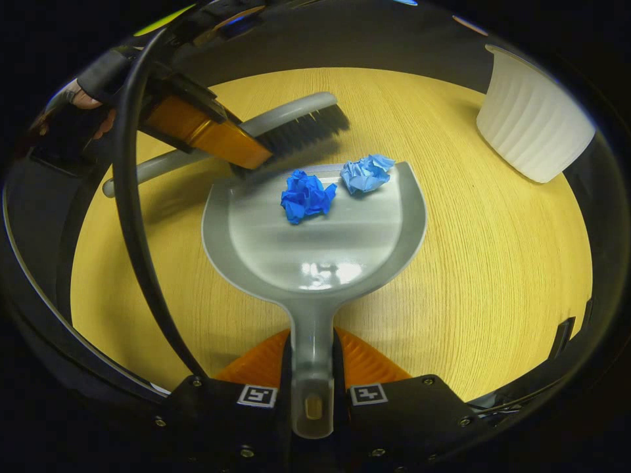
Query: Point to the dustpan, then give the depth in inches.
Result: (x=315, y=230), 7.3in
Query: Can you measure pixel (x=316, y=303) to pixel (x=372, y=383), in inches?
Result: 3.0in
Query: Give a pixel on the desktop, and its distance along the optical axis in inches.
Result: (x=479, y=262), 6.7in
